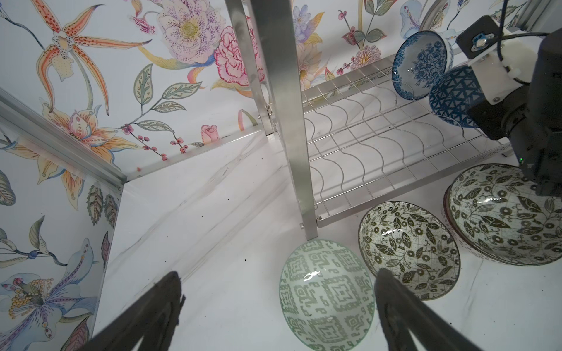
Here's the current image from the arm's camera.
With respect to the image's vertical axis, is the pale green patterned bowl located at x=327, y=298 displaced down or up from the shiny two-tier steel dish rack located at x=364, y=142? Down
Direction to move the pale green patterned bowl located at x=327, y=298 so it's aligned with the gripper (right/left, image frame)? Left
Sideways direction to move the gripper toward the shiny two-tier steel dish rack located at x=364, y=142? Right
Hey, if I nudge the gripper 0.2 m forward, are the fingertips going to end up past the shiny two-tier steel dish rack located at x=364, y=142? No
If the gripper were moved 0.2 m forward, would its fingertips stop short of the pale green patterned bowl located at x=327, y=298? No
